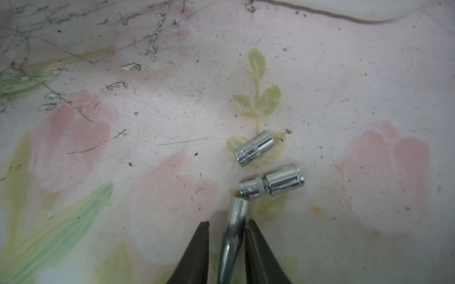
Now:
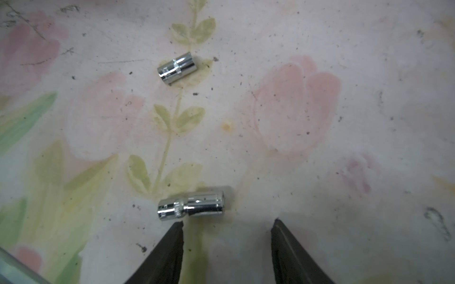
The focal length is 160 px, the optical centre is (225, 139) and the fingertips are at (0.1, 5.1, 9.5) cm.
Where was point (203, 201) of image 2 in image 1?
out of view
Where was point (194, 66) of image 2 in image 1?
[272, 144]
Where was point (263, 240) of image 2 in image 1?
out of view
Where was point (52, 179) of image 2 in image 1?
out of view
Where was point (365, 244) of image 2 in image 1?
out of view
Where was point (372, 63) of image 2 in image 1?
out of view
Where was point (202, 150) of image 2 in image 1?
[294, 240]
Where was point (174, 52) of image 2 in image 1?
[240, 126]
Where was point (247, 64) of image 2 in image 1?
[324, 135]
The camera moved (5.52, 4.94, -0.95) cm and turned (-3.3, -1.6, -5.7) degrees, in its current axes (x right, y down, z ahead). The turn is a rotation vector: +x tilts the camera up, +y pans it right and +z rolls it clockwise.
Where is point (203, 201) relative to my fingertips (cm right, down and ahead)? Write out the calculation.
Match in image 1: out of view, so can't triangulate
Depth: about 10.1 cm
Right of the camera: about -1.4 cm
Down from the camera: about 3.6 cm
From the fingertips = (right, down, depth) - fingertips = (-1.4, 3.6, 10.1) - (0.1, 5.1, 9.5) = (-1.5, -1.5, 0.6) cm
Is that point where the fingertips would close? maybe
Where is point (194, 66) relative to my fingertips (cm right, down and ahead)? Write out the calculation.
Match in image 1: (272, 144)
Lens distortion: small
With the camera's turn undone = (272, 144) rotated by (3.3, 1.6, 5.7) degrees = (277, 140)
Disparity in x = 277 - 194 = 83 px
Pixels from centre = 277 - 225 = 52 px
Depth = (focal length * move right - pixels from centre * move ahead) / disparity = (160 * 5.52 - 52 * (-0.95)) / 83 = (883.2 - (-49.4)) / 83 = 932.6 / 83 = 11.2 cm
Right of the camera: about -2.1 cm
Down from the camera: about -4.8 cm
From the fingertips = (right, down, depth) - fingertips = (-2.1, -4.8, 11.2) - (0.1, 5.1, 9.5) = (-2.2, -9.9, 1.7) cm
Is that point where the fingertips would close? no
